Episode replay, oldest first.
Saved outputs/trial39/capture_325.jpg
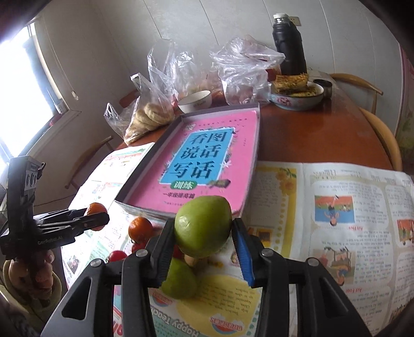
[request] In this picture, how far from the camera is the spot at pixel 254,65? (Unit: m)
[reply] I'd say 0.302 metres.
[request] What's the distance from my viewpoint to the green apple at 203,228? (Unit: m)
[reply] It's roughly 0.098 metres from the lens.
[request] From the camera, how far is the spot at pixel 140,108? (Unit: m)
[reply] The spot at pixel 140,108 sits about 0.449 metres away.
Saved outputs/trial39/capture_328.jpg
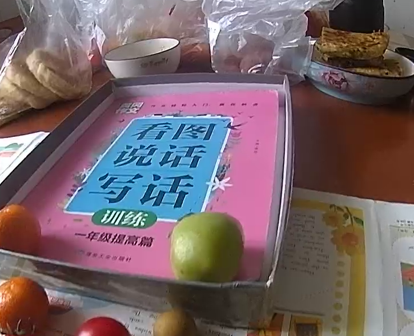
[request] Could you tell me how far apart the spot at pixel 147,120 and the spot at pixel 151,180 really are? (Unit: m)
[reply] Best guess: 0.126 metres.
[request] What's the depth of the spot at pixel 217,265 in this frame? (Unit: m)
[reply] Looks like 0.169 metres.
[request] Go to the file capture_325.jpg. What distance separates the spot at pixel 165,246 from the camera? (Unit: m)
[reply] About 0.083 metres.
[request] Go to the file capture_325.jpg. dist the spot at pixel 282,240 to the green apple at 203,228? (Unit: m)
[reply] About 0.118 metres apart.
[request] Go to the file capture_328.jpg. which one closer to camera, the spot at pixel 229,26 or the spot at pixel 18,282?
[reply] It looks like the spot at pixel 18,282 is nearer.
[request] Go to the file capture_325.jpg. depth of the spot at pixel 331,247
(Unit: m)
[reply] Maybe 0.128 metres.
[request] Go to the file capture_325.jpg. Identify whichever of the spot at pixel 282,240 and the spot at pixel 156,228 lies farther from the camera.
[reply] It's the spot at pixel 156,228.
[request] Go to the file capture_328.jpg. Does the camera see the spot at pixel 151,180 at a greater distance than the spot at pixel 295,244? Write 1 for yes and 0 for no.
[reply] 1
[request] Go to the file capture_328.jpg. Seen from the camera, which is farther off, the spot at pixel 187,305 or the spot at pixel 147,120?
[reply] The spot at pixel 147,120, it's more distant.
